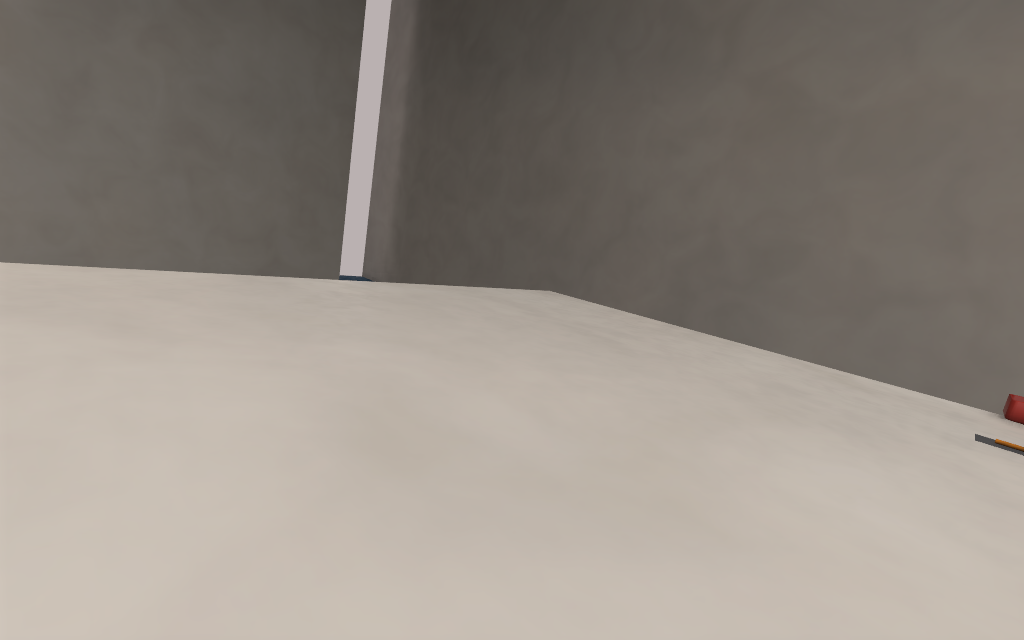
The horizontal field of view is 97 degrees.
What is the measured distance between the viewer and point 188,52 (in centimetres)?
389.1

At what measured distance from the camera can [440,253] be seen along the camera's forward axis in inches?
192.19

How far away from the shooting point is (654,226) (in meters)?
3.117

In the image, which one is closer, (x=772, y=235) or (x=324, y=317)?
(x=324, y=317)

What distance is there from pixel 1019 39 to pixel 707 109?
4.306 feet

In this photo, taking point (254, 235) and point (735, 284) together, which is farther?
point (254, 235)

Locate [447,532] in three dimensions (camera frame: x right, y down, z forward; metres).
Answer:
(-0.034, 0.111, 0.239)

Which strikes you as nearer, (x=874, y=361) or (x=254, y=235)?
(x=874, y=361)

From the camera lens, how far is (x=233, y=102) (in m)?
4.191

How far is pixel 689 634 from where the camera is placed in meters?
0.200

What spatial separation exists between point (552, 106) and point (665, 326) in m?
3.179

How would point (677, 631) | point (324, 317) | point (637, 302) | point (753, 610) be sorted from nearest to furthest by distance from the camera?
point (677, 631)
point (753, 610)
point (324, 317)
point (637, 302)

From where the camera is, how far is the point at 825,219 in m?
2.419

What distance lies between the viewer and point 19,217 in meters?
3.462

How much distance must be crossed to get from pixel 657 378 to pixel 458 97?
4.705 meters

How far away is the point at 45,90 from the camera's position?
339.3cm

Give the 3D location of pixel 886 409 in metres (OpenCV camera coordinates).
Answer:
(0.543, 0.130, 0.662)

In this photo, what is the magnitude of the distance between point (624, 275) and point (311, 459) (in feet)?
10.406

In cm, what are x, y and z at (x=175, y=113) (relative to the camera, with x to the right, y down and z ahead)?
(-289.8, -177.9, 393.1)

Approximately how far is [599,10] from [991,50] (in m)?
2.324

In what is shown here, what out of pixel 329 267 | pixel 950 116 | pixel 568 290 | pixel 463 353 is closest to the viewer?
pixel 463 353

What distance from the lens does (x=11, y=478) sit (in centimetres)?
22.4

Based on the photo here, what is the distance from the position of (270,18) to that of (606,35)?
3131mm
